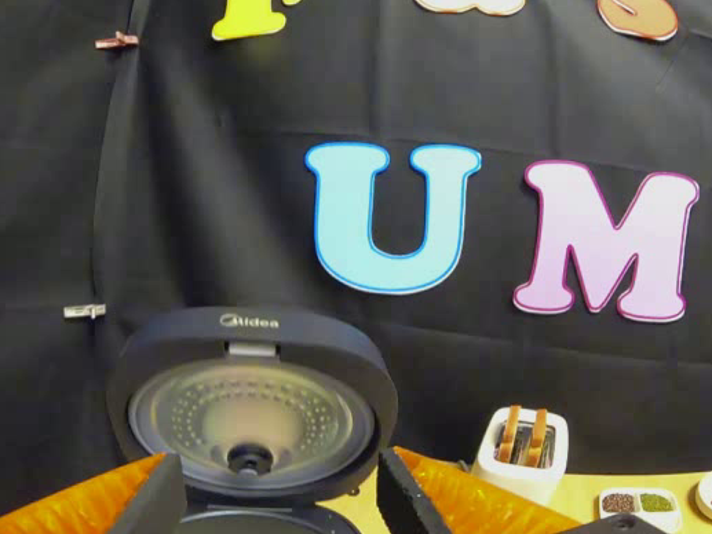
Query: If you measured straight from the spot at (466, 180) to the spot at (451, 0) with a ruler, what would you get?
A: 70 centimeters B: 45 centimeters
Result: B: 45 centimeters
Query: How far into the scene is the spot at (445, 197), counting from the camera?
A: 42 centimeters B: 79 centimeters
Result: B: 79 centimeters
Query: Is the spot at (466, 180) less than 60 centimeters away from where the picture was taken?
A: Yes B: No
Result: B: No
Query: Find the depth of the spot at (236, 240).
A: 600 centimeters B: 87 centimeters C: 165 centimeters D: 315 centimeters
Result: B: 87 centimeters
